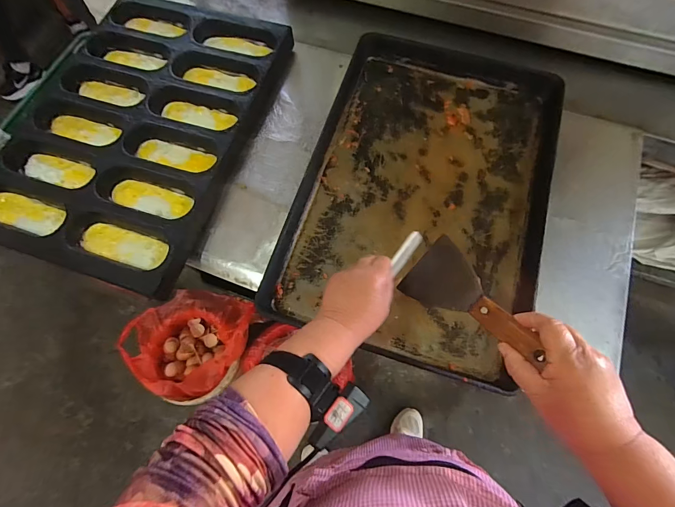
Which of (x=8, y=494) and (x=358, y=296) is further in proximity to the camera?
(x=8, y=494)

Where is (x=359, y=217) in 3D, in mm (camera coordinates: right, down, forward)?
(38, -64, 623)

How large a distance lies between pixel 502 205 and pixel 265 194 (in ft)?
1.398

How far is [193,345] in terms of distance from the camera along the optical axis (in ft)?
3.400

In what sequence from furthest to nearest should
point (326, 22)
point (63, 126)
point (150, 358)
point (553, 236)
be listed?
1. point (150, 358)
2. point (326, 22)
3. point (63, 126)
4. point (553, 236)

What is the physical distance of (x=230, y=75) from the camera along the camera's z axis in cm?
73.0

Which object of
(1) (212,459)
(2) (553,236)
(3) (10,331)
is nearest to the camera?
(1) (212,459)

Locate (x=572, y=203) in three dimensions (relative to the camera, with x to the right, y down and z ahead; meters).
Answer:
(0.429, -0.091, 0.649)

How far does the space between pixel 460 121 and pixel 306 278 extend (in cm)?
43.4

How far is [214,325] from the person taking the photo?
104.3 cm

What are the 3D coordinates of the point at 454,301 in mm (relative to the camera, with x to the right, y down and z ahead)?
(141, 58, 423)

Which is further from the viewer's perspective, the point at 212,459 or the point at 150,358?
the point at 150,358

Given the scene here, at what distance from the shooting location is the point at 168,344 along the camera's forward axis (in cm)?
104.4

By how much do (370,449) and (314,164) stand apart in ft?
1.582

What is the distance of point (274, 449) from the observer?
279mm

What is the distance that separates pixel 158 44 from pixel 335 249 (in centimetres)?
58.1

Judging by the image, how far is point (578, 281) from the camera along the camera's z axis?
1.946ft

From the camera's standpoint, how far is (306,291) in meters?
0.580

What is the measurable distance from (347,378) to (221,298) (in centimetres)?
43.5

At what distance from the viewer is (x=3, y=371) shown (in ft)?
3.749

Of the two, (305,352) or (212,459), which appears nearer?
(212,459)

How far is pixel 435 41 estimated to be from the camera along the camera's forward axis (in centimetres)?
86.9

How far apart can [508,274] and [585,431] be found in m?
0.323
